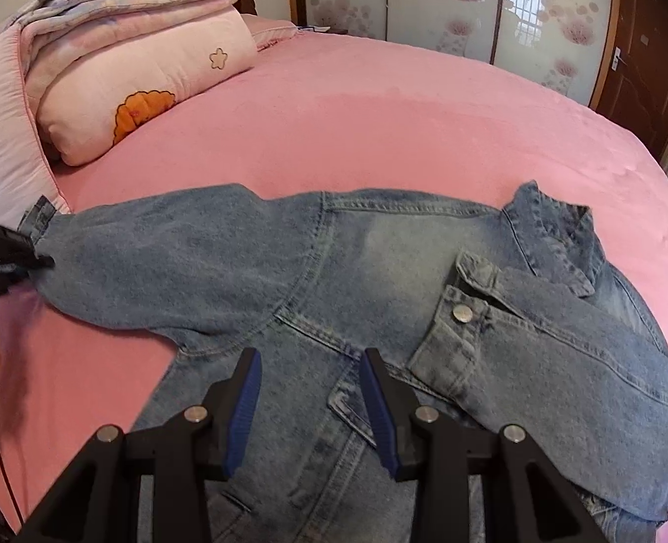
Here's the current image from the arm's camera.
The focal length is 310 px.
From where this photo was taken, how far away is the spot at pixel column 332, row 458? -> 0.173 m.
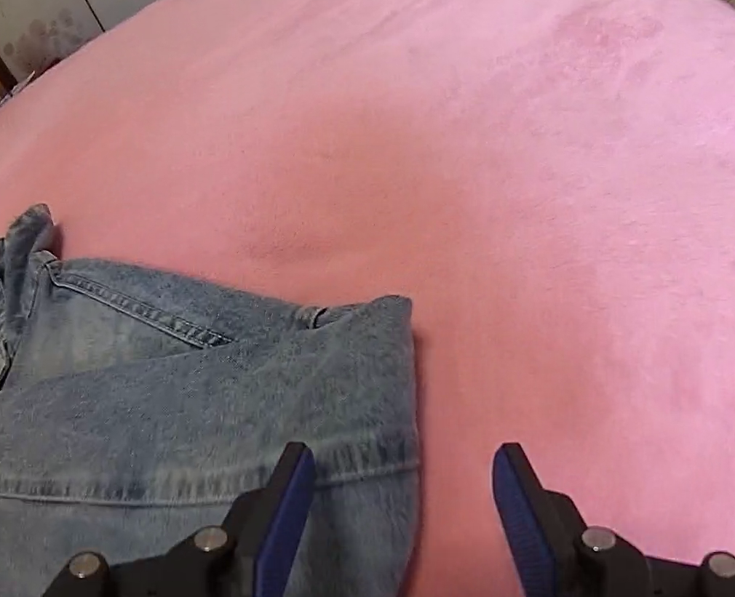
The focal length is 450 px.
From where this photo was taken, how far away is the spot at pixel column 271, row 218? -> 0.228 m.
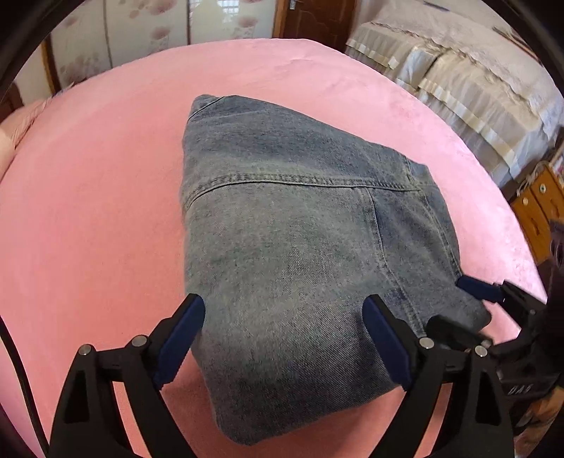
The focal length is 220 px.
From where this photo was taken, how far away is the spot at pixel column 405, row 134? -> 0.367 m.
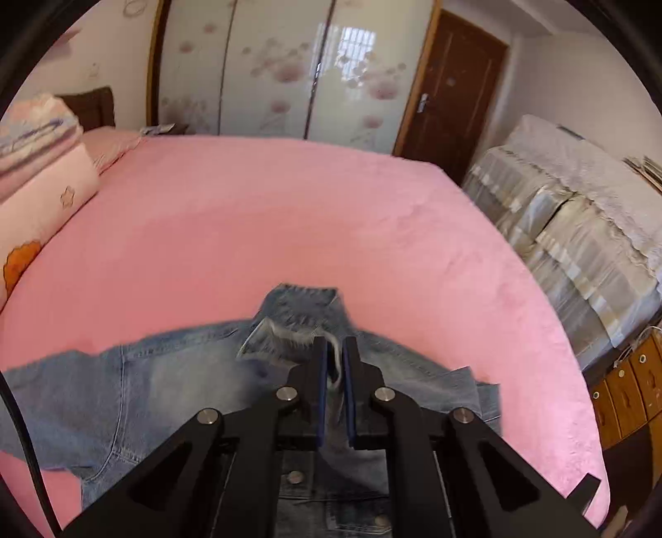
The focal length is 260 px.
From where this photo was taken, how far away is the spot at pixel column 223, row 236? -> 0.514 m.
